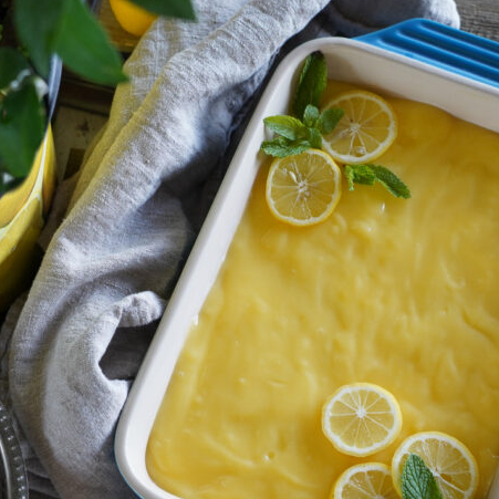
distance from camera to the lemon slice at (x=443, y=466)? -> About 41.1 in.
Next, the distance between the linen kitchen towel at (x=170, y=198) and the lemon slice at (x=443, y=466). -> About 11.1 in.
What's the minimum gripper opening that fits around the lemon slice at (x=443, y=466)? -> About 2.1 in.
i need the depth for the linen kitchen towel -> About 44.1 in.
